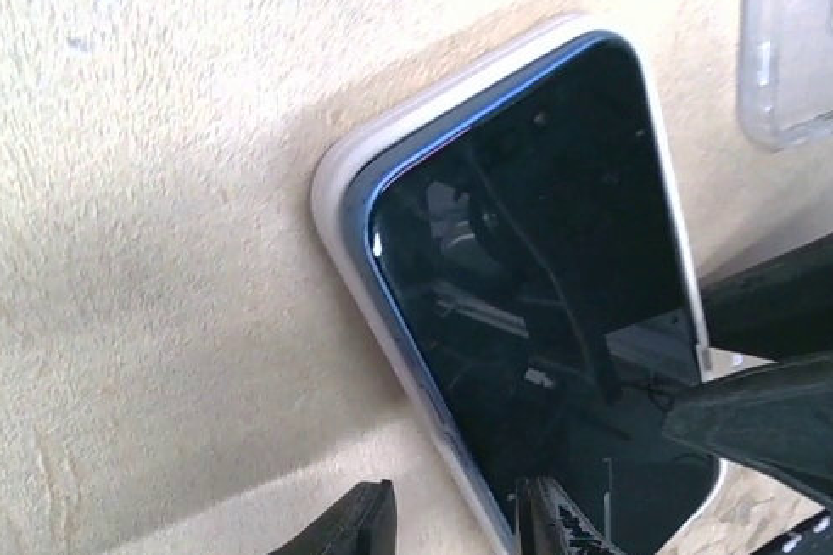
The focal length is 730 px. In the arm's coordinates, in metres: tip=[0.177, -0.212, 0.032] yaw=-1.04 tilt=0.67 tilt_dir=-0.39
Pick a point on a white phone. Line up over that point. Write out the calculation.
White phone: pixel (497, 209)
Spot straight below the gripper: (399, 436)
Offset right in the image ≈ 0.016 m
Offset up in the image ≈ 0.053 m
Image right, in the arm's axes = (cos(yaw), sin(yaw)) = (cos(-1.04), sin(-1.04)) = (0.506, -0.862)
Image up, in the arm's axes = (-sin(yaw), cos(yaw)) = (0.862, 0.506)
Move = offset right × image right + offset up × image up = 0.016 × (0.506, -0.862) + 0.053 × (0.862, 0.506) = (0.054, 0.013) m
Goal = tip + move = (0.177, -0.212) + (0.054, 0.013) = (0.231, -0.199) m
Length of the move = √(0.054² + 0.013²) = 0.056 m
Lined up before moving (within 0.02 m)? 0.056 ≥ 0.02, so no
